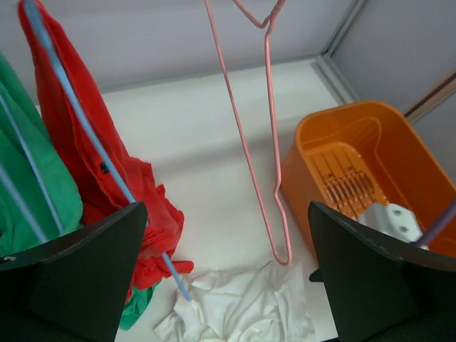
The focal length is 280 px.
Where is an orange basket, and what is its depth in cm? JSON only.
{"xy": [357, 154], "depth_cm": 70.7}
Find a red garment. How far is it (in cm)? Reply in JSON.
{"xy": [65, 135], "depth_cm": 39.7}
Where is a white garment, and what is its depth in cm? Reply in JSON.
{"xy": [257, 306], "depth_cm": 52.5}
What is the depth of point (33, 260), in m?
0.07
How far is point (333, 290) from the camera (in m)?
0.12
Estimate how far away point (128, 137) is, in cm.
63.0
